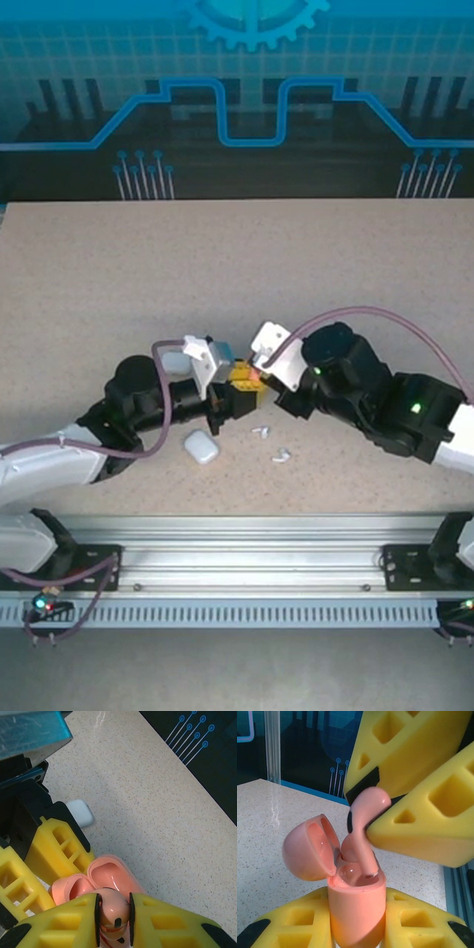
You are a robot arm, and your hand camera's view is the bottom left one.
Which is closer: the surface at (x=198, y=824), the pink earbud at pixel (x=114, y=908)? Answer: The pink earbud at pixel (x=114, y=908)
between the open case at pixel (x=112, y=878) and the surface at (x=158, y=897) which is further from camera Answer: The surface at (x=158, y=897)
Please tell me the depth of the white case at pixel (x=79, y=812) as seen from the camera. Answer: Approximately 37.9 cm
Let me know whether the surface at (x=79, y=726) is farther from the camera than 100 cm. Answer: No
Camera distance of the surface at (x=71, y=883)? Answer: Approximately 10.3 cm
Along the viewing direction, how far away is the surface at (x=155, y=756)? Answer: Approximately 60.4 cm
